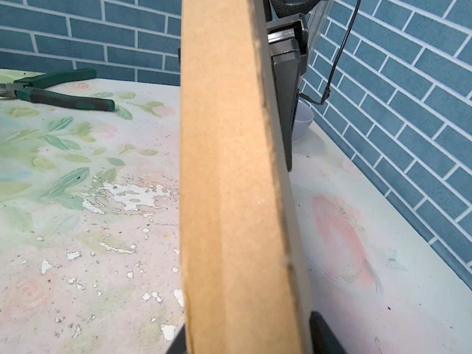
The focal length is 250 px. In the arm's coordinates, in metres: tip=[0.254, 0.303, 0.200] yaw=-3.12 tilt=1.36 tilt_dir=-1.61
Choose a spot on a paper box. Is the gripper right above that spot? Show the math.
Paper box: at (227, 179)
Where the gripper would land: (248, 325)
Error right in the image ≈ -0.019 m
Error up in the image ≈ 0.024 m
Image right, in the arm's axes = (cos(yaw), sin(yaw)) = (cos(-3.12), sin(-3.12)) = (-1.000, -0.022)
Image up, in the arm's axes = (-sin(yaw), cos(yaw)) = (0.022, -1.000)
Move = error right × image right + error up × image up = -0.019 × (-1.000, -0.022) + 0.024 × (0.022, -1.000) = (0.020, -0.024) m
Target = tip + move = (0.254, 0.303) + (0.020, -0.024) = (0.274, 0.279) m
Length of the move = √(0.020² + (-0.024)²) = 0.031 m
Lined up (within 0.02 m)? 0.031 ≥ 0.02, so no
